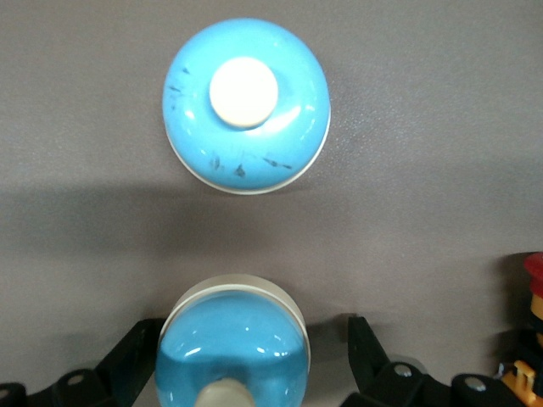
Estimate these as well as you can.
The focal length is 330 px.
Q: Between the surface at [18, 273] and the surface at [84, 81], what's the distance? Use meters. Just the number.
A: 0.084
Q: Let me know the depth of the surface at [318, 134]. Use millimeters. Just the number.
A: 111
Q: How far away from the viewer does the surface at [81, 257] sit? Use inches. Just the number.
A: 5.4
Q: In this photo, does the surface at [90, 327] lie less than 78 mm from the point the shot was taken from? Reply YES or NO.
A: NO
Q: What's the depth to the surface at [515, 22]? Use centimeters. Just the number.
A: 13.4
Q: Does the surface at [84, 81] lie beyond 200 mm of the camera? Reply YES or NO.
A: NO
